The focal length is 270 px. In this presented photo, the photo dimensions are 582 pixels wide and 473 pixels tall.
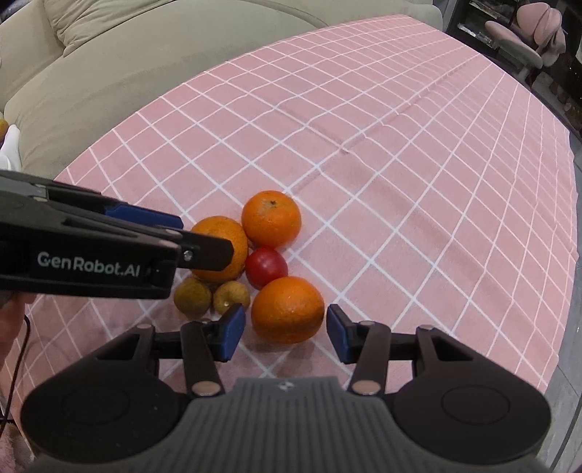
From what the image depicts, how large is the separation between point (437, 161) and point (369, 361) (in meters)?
0.270

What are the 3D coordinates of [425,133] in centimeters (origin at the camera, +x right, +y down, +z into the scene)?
(16.5, -13.5, 28.0)

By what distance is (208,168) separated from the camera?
0.793 ft

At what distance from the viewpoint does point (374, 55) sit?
1.200ft

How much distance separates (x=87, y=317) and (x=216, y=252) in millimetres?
146

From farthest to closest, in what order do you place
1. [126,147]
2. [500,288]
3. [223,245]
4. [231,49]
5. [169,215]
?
[231,49] → [126,147] → [500,288] → [169,215] → [223,245]

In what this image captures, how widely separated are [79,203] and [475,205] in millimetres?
345

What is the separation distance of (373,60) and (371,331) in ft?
1.437

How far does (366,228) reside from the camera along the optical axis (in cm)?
22.1

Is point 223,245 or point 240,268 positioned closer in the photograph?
point 223,245

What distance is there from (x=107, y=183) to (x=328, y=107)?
0.258 meters

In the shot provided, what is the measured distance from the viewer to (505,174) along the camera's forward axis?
0.268 meters

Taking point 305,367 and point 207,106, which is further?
point 207,106

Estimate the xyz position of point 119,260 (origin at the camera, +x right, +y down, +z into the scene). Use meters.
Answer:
(-0.053, 0.005, 0.074)

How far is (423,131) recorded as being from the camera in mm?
281

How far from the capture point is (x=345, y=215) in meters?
0.226

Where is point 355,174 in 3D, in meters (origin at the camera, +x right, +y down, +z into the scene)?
(0.063, -0.066, 0.245)

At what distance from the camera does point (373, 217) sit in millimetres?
226

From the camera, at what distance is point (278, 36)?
415 mm

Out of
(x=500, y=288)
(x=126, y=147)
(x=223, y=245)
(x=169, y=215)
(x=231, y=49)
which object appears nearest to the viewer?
(x=223, y=245)

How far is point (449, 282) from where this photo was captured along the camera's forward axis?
204 millimetres

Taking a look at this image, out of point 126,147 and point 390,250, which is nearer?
point 390,250

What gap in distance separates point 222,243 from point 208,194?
0.333ft
